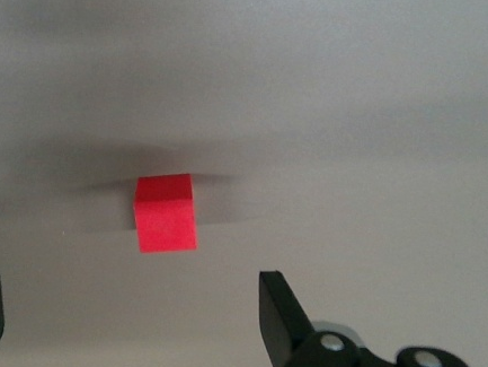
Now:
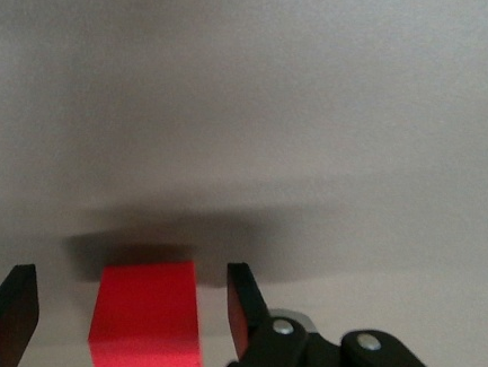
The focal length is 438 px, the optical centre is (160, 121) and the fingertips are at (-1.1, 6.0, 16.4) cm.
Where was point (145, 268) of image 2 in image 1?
[162, 177]
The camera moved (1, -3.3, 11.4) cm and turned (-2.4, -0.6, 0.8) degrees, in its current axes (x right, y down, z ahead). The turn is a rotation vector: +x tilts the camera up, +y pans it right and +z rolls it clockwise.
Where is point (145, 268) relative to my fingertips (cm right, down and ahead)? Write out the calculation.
Match in image 1: (162, 177)
Lens distortion: small
Without the rotation = (162, 177) rotated by (2.4, 0.6, -0.8) degrees = (167, 158)
Disparity in y = 158 - 268 = -110 px
Pixels from centre = 158 - 121 = 37 px
Depth = (focal length × move down - pixels from centre × move ahead) / disparity = (438 × (-3.3) - 37 × 11.4) / (-110) = (-1445.4 - 421.8) / (-110) = -1867.2 / (-110) = 17.0 cm
Right of the camera = (x - centre x) × depth / focal length = (145 - 160) × 17.0 / 438 = -0.6 cm
Down from the camera = (y - centre y) × depth / focal length = (268 - 121) × 17.0 / 438 = 5.7 cm
From the fingertips = (right, down, depth) - fingertips = (-0.6, 5.7, 17.0) - (-1.1, 6.0, 16.4) = (0.5, -0.3, 0.6) cm
Between the fingers? maybe
